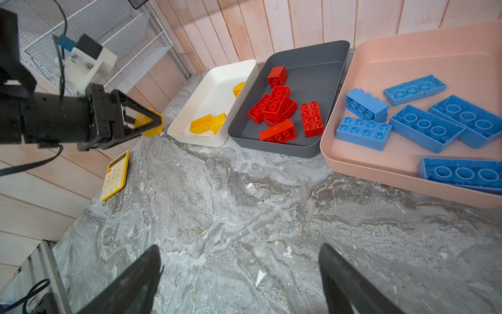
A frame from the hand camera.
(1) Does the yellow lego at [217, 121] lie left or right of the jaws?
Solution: The yellow lego at [217, 121]? left.
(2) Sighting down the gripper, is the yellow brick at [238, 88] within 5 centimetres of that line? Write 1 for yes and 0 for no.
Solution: 1
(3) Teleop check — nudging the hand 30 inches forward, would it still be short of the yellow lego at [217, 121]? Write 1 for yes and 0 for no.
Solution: 0
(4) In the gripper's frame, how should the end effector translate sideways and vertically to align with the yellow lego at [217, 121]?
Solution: Move the gripper 4.6 centimetres left and 3.5 centimetres down.
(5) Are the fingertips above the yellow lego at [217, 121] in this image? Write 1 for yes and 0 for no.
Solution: 0.
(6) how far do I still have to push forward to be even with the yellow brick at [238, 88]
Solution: About 41.9 centimetres.
